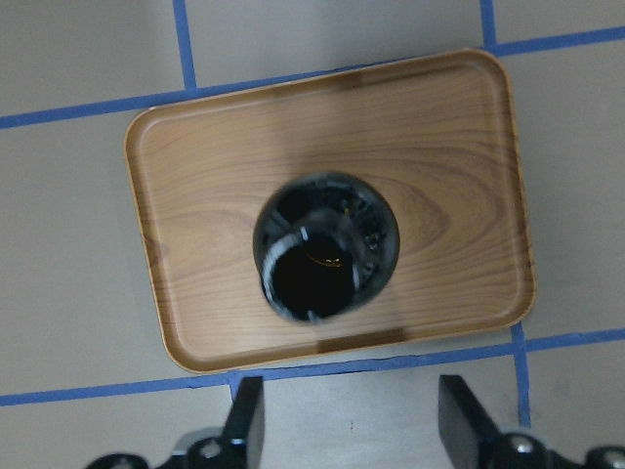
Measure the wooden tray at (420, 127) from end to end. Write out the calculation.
True size ~ 31.4 cm
Endpoints: (144, 246), (521, 182)
Apparent size = sqrt((521 - 144)**2 + (246 - 182)**2) = 382 px
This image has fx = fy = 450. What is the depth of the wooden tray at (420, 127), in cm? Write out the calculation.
Distance from the camera = focal length * true size / apparent size = 450 * 31.4 / 382 = 37.0 cm
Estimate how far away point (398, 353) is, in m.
0.38
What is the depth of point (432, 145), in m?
0.36
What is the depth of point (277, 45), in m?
0.36
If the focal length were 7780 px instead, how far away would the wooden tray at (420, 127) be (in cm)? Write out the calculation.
Distance from the camera = focal length * true size / apparent size = 7780 * 31.4 / 382 = 639.5 cm
